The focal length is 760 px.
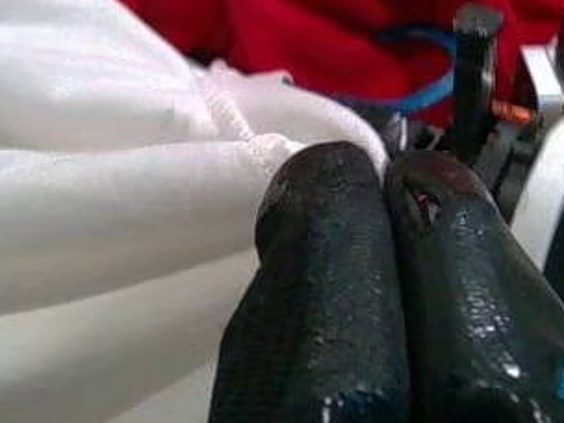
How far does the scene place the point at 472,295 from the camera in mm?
64

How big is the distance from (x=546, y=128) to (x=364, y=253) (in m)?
0.159

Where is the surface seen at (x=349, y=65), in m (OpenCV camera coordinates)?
(0.025, -0.054, 0.277)

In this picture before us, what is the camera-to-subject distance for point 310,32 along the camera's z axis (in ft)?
0.886

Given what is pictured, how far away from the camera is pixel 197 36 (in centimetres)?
27.2

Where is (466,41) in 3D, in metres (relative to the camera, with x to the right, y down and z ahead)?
(0.052, -0.048, 0.208)

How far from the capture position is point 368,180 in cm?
8.3

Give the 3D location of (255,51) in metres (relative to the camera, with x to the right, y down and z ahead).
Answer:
(-0.010, -0.057, 0.263)

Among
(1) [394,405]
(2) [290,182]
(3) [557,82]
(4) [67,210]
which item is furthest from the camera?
(3) [557,82]

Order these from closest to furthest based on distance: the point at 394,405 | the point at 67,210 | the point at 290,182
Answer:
the point at 394,405, the point at 290,182, the point at 67,210

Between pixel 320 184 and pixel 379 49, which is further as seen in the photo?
pixel 379 49

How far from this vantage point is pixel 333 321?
62mm

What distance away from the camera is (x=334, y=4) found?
272 mm

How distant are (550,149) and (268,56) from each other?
0.110 metres

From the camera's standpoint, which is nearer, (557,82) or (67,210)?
(67,210)

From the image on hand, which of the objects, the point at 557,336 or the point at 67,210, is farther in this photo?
the point at 67,210

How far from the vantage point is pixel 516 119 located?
0.215 meters

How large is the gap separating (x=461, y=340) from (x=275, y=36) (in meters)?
0.218

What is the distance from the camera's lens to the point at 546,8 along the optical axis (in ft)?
1.103

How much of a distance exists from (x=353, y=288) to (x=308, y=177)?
0.067ft

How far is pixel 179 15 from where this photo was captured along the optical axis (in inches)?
10.56
